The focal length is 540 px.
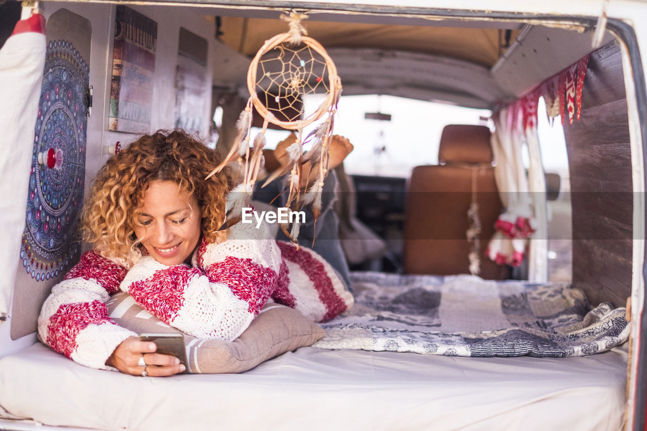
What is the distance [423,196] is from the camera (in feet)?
13.3

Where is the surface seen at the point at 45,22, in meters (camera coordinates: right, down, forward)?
(-0.87, -0.60, 1.68)

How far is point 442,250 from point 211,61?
214cm

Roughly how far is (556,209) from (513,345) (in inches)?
75.5

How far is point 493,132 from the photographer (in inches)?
158

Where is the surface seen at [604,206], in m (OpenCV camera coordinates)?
(1.36, -0.04, 2.60)

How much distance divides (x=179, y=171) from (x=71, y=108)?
0.46 metres

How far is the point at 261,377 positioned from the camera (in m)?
1.71

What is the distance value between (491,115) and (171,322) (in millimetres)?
3263

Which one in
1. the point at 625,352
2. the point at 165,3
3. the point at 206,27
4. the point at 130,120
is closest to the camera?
the point at 165,3

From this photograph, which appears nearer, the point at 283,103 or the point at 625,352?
the point at 625,352

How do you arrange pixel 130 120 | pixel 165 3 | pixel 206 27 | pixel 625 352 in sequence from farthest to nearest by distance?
pixel 206 27 → pixel 130 120 → pixel 625 352 → pixel 165 3

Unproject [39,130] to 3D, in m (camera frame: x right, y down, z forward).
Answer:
(-0.94, -0.28, 1.78)

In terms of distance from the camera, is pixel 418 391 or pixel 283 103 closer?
pixel 418 391

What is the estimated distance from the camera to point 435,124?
5.15 metres

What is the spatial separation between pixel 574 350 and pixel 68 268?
1941mm

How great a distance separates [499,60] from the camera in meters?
3.50

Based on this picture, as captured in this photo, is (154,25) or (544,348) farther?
(154,25)

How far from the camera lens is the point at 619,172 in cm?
235

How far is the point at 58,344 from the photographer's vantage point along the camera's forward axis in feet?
5.73

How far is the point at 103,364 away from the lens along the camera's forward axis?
1660 millimetres

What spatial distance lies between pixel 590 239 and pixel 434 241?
4.34ft

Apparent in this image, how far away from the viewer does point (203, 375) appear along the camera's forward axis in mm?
1693
